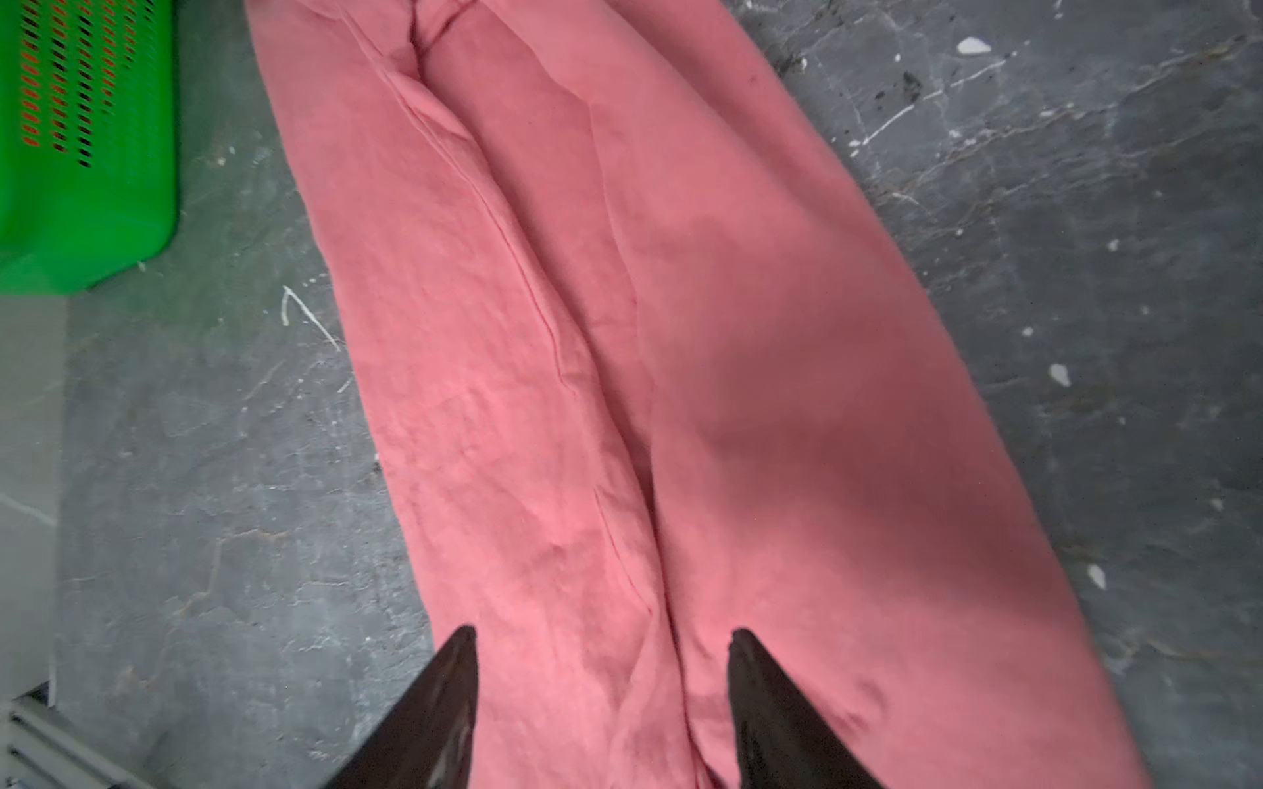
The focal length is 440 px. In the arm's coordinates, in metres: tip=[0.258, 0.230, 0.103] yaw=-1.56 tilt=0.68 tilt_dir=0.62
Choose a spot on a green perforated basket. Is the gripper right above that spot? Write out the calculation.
Green perforated basket: pixel (83, 172)
Going straight down, the gripper lands at: (686, 553)
Offset right in the image ≈ -0.388 m
Offset up in the image ≈ 0.205 m
Image right, in the arm's axes = (cos(yaw), sin(yaw)) = (cos(-1.56), sin(-1.56)) = (0.011, -1.000)
Image up, in the arm's axes = (-sin(yaw), cos(yaw)) = (1.000, 0.011)
Move = offset right · image right + offset up · image up = -0.388 · (0.011, -1.000) + 0.205 · (1.000, 0.011) = (0.201, 0.390) m
New position = tip + move = (0.258, 0.230) + (0.201, 0.390) = (0.459, 0.620) m
Length of the move = √(0.201² + 0.390²) = 0.439 m
Lined up (within 0.02 m)? 0.439 ≥ 0.02, so no
